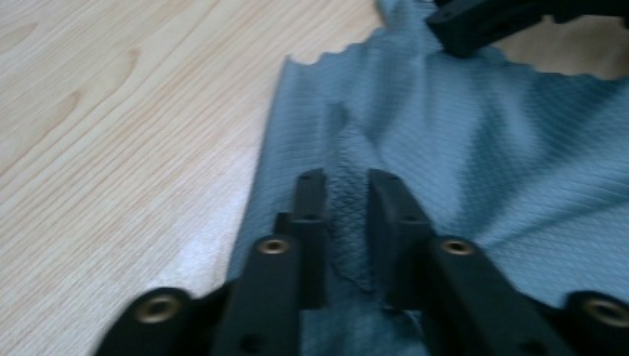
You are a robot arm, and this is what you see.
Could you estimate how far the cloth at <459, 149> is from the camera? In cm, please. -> 11.1
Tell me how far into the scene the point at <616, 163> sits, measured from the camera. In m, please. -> 0.094
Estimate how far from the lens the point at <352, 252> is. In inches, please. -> 3.8
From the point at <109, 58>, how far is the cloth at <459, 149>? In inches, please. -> 6.5
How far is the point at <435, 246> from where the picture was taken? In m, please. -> 0.068
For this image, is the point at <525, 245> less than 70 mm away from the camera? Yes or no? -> no
